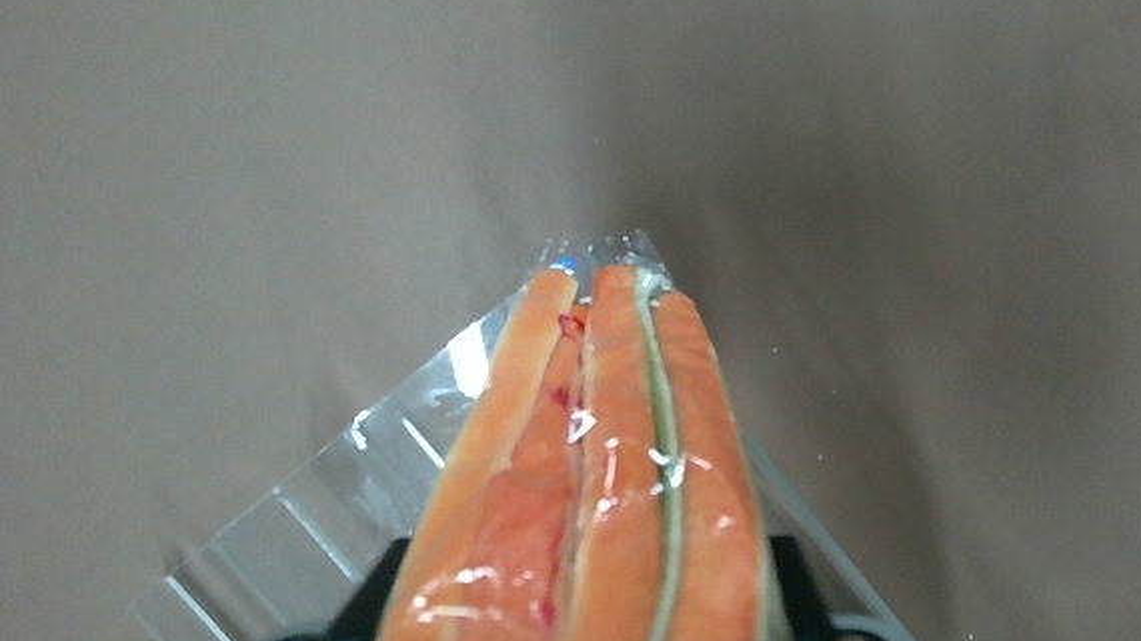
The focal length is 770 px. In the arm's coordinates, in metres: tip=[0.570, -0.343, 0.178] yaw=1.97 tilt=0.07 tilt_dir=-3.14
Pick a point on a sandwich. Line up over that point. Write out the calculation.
Sandwich: at (581, 557)
Spot straight below the gripper: (600, 560)
Error right in the picture ≈ -0.001 m
Error up in the picture ≈ 0.019 m
Picture right, in the arm's axes = (cos(yaw), sin(yaw)) = (cos(1.97), sin(1.97)) = (-0.389, 0.921)
Picture up, in the arm's axes = (-sin(yaw), cos(yaw)) = (-0.921, -0.389)
Move = error right × picture right + error up × picture up = -0.001 × (-0.389, 0.921) + 0.019 × (-0.921, -0.389) = (-0.017, -0.008) m
Goal = tip + move = (0.570, -0.343) + (-0.017, -0.008) = (0.553, -0.351) m
Distance to move = √((-0.017)² + (-0.008)²) = 0.019 m
Lined up before moving (within 0.02 m)? 0.019 < 0.02, so yes
